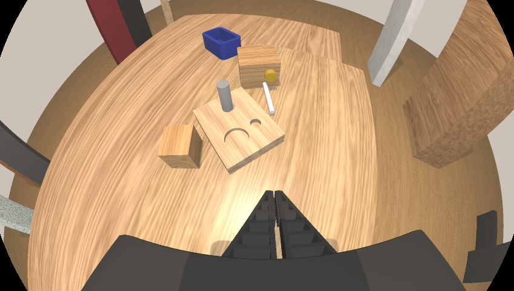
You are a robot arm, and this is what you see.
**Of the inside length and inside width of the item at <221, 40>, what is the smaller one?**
Around 4 centimetres.

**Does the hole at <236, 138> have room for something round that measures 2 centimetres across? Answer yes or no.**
Yes.

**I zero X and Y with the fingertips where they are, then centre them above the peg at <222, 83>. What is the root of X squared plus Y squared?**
Around 15 centimetres.

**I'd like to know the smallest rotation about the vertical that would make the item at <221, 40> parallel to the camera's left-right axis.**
Around 52 deg.

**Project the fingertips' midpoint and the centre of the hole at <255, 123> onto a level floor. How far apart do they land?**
Around 11 centimetres.

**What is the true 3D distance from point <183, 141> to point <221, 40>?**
Around 31 centimetres.

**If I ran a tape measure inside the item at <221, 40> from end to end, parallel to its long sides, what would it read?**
Around 9 centimetres.

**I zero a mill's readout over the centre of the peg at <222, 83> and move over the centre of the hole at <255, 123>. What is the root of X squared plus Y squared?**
Around 5 centimetres.

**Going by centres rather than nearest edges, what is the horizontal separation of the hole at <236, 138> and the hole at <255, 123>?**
Around 3 centimetres.

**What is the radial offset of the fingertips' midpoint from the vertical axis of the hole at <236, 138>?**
Around 9 centimetres.

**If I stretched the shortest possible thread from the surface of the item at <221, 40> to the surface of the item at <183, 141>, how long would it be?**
Around 20 centimetres.

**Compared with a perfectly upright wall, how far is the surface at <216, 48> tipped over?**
Around 0 deg.

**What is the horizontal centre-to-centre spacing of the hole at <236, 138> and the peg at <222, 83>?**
Around 5 centimetres.

